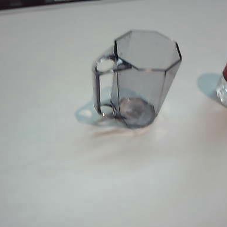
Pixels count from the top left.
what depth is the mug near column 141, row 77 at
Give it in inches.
The distance from the camera to the mug near column 141, row 77 comes out to 12.0 in.
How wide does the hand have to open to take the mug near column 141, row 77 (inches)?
The width of the mug near column 141, row 77 is 3.8 in.
